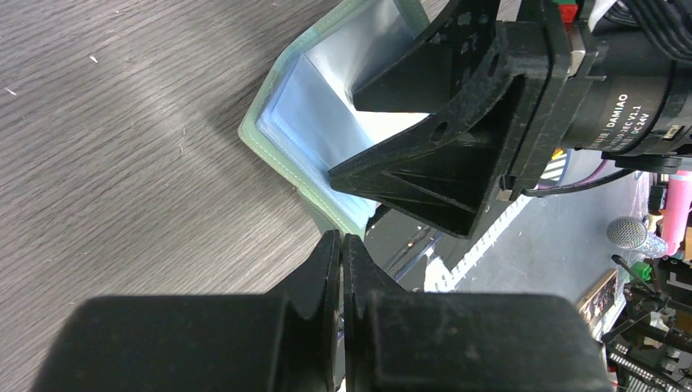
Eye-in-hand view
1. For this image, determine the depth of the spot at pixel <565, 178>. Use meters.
0.453
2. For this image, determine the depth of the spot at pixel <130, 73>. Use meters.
0.172
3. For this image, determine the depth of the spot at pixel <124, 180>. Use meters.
0.179
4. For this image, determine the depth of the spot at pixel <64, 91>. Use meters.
0.159
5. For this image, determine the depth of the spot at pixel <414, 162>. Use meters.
0.161
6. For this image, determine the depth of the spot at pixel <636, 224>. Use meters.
0.534
